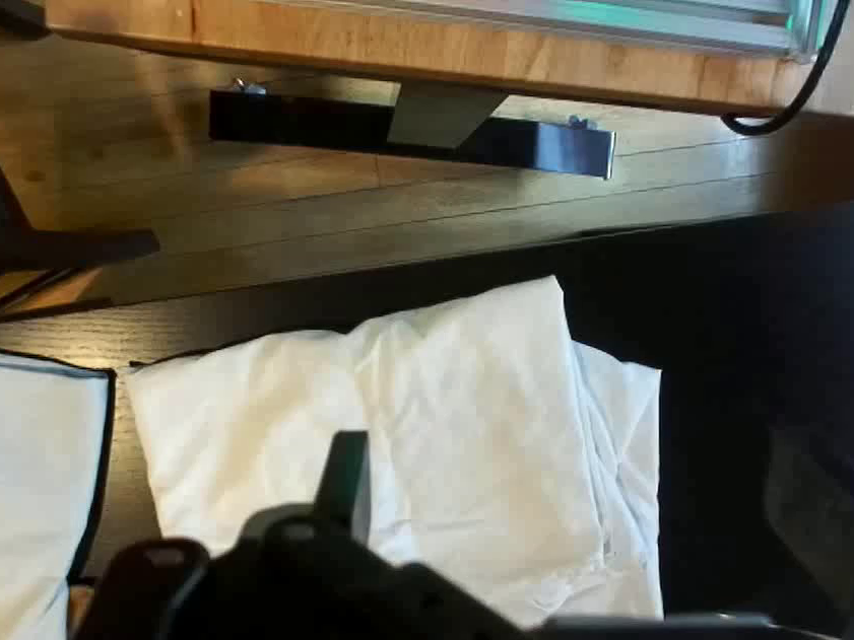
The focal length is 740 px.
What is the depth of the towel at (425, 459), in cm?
56.3
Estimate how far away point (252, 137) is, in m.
1.133
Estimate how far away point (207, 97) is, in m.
1.239
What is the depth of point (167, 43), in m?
0.533
